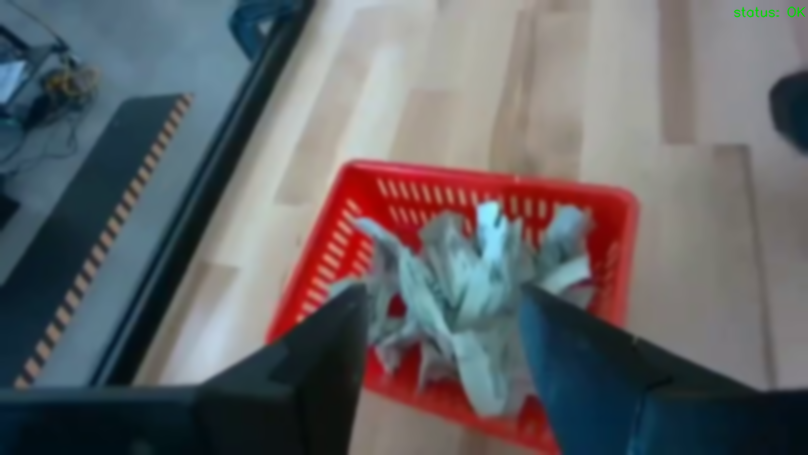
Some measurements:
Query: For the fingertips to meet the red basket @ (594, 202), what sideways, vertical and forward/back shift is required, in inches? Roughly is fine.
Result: right: 3 inches, up: 0 inches and forward: 3 inches
